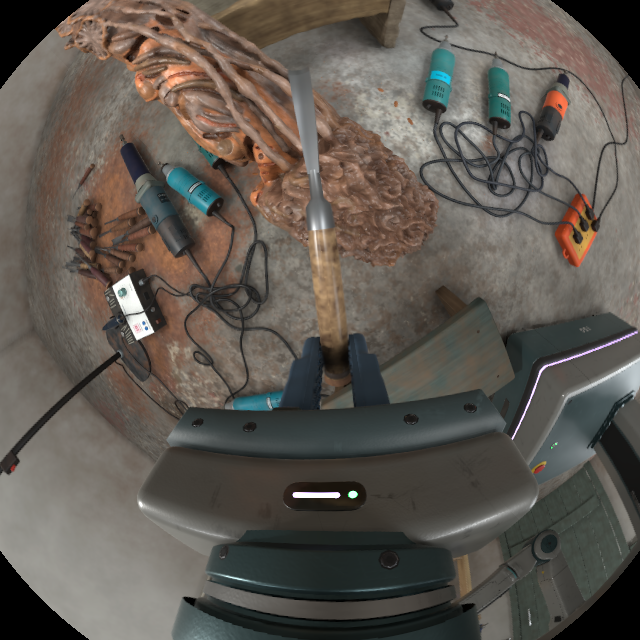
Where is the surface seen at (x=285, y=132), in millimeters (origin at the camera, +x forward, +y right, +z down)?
(196, -37, -200)

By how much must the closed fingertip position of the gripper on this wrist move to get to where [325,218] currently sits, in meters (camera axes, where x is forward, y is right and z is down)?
(-0.048, -0.008, -0.071)

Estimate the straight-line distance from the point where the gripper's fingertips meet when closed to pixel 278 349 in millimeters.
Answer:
425

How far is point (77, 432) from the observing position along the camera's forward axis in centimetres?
80.0

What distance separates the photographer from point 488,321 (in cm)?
30.9

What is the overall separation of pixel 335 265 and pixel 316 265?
10 millimetres

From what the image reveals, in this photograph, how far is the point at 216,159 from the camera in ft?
1.172

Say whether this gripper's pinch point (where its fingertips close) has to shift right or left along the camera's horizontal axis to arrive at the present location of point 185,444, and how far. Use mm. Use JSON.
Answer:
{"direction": "left", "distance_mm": 54}

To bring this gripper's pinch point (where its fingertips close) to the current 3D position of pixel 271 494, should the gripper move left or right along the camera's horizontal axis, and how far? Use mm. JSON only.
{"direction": "left", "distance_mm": 22}

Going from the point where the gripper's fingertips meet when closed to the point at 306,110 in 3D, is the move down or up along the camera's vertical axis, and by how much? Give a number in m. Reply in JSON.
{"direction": "up", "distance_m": 0.132}

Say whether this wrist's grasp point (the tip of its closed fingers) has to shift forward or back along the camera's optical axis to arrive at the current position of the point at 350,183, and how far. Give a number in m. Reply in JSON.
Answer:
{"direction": "forward", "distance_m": 0.070}

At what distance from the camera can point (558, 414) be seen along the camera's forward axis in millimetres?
252

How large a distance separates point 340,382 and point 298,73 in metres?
0.197

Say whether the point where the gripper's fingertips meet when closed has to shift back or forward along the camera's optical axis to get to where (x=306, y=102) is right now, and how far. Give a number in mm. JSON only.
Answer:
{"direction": "back", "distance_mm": 72}

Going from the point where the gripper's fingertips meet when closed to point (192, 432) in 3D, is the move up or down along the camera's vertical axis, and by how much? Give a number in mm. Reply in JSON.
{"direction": "down", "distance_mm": 19}

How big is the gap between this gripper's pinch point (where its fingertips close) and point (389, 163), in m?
0.244

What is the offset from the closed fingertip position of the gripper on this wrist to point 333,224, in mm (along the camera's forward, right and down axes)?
(-43, -4, -70)

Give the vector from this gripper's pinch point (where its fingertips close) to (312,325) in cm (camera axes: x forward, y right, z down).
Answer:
(36.8, -2.7, -0.7)

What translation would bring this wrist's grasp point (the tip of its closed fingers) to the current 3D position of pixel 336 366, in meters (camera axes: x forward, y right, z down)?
(-0.012, 0.000, 0.011)
